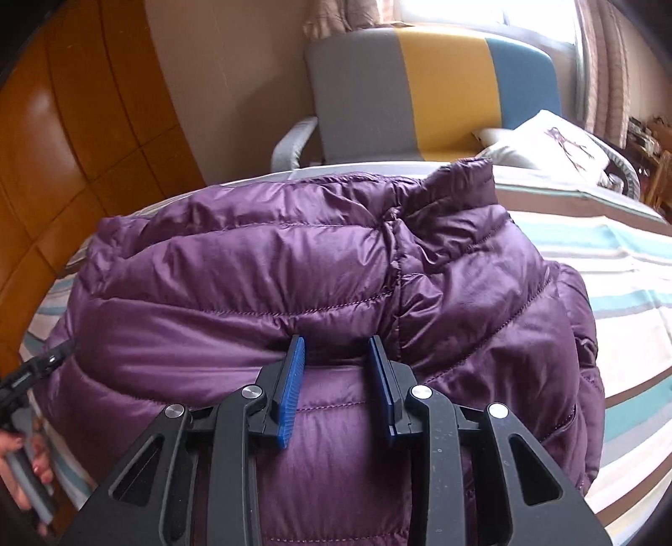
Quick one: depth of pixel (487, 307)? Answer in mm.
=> It's roughly 101 millimetres from the lens.
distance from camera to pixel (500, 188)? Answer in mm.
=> Its depth is about 266 millimetres.
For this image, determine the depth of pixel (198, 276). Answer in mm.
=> Somewhere near 124 millimetres.
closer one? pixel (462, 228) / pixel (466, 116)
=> Pixel (462, 228), I think.
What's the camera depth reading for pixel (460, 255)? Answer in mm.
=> Estimated at 130 millimetres.
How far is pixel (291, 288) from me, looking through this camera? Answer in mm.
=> It's about 123 millimetres away.
